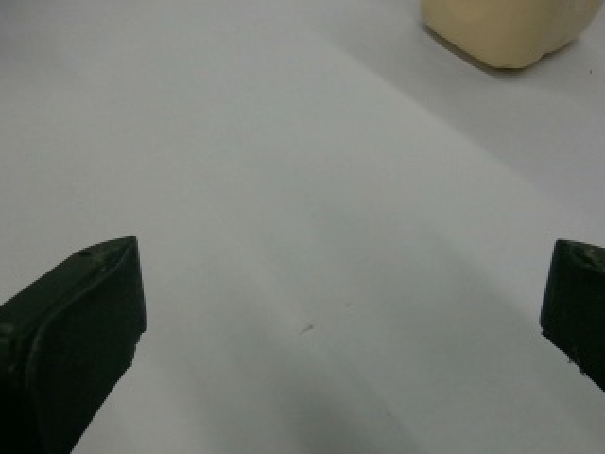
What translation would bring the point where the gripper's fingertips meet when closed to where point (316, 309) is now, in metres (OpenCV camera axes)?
(-0.004, 0.027, 0.053)

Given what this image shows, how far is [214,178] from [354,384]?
11.6 cm

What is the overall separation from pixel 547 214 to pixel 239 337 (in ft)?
0.48

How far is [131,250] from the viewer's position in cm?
8.3

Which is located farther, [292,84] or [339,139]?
[292,84]

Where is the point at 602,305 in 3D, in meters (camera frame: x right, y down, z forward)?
(0.055, 0.014, 0.074)

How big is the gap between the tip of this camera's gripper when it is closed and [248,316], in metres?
0.07

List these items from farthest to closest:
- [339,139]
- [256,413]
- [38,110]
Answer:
[38,110] > [339,139] > [256,413]

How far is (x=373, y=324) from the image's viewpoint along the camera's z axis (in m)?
0.16

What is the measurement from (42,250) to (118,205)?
3.8 centimetres

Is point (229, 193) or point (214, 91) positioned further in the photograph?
point (214, 91)

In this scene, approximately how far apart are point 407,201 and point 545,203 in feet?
0.21

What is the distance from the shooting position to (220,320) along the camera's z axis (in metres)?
0.17

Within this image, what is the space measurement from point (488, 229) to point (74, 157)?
0.683 ft

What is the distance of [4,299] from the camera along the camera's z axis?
17.2 cm

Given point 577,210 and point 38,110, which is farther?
point 38,110

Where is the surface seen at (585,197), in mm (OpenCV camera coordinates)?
(131, -14, 187)

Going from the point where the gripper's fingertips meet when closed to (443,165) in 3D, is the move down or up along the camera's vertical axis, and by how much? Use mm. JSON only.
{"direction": "up", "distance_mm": 37}

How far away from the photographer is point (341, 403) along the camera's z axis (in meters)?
0.15

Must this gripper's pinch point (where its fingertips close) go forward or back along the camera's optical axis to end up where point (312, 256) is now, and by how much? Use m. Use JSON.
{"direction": "forward", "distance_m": 0.066}

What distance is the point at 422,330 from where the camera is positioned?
0.16 m

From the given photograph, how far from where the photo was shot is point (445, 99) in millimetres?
226

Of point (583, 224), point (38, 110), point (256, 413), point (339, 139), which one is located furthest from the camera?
point (38, 110)

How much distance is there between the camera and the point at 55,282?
68 millimetres

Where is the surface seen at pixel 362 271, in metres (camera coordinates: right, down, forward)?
(0.025, 0.019, 0.173)

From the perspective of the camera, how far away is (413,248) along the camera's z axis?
0.18 meters

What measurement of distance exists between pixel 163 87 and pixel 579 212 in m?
0.23
